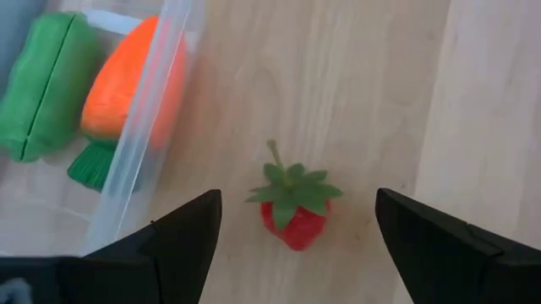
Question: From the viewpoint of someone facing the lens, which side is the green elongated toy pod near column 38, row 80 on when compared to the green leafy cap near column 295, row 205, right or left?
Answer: right

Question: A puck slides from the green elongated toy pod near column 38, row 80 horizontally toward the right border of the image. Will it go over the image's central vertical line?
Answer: yes

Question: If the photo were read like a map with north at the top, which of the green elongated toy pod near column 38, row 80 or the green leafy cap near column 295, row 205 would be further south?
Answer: the green leafy cap

